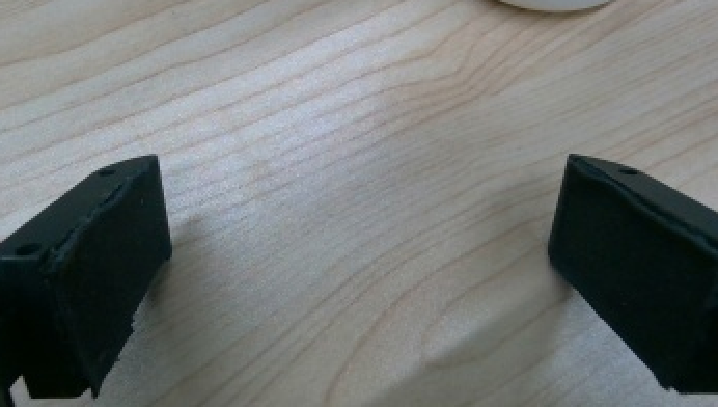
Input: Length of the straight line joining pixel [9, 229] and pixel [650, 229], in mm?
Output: 128 mm
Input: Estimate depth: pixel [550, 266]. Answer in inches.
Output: 4.1 in
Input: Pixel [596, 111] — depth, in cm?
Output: 12.1 cm
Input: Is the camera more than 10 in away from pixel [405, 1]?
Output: Nope
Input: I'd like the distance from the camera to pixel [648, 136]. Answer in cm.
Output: 11.9 cm
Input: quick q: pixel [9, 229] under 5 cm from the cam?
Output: Nope
